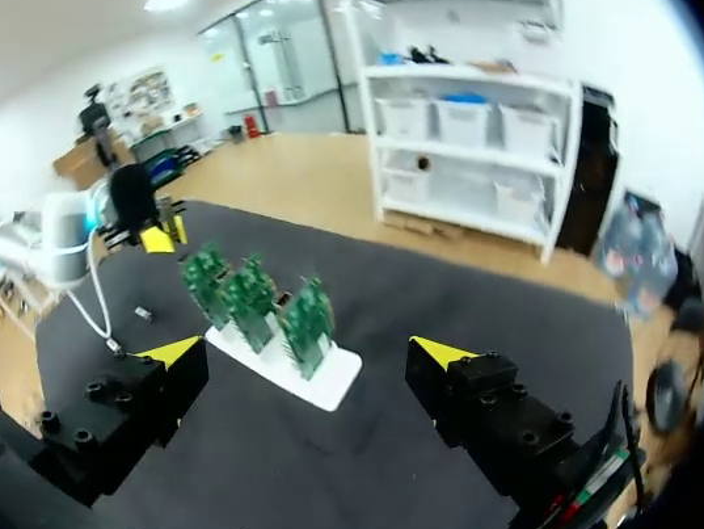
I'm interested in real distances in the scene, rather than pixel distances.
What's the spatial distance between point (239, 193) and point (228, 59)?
Approximately 2.82 m.

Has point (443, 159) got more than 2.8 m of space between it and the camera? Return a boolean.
false

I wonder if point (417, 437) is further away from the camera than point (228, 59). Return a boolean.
false

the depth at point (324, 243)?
It's about 0.52 m away.

